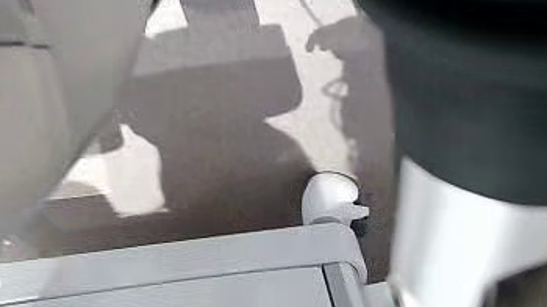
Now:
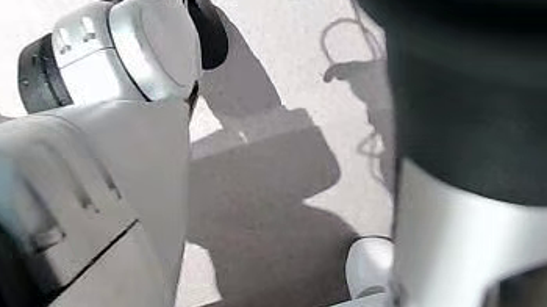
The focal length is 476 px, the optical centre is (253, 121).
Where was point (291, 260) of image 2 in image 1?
[246, 182]
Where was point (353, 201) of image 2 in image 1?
[316, 136]
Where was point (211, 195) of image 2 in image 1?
[176, 106]
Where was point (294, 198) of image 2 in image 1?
[259, 122]
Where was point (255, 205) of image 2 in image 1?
[219, 124]
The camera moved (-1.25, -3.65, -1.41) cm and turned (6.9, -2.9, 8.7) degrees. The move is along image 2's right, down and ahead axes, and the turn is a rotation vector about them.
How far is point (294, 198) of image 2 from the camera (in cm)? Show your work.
Match in image 1: (259, 122)
Lens distortion: small
Without the rotation = (259, 122) rotated by (-6.9, 2.9, -8.7) degrees = (288, 177)
Shift in y = 177 − 198 = -21 px
Pixels from centre = 177 − 121 = 56 px
Depth = (focal length × move down − pixels from centre × move ahead) / shift = (476 × (-3.65) − 56 × (-1.41)) / (-21) = (-1737.4 − (-78.96)) / (-21) = -1658.44 / (-21) = 79.0 cm
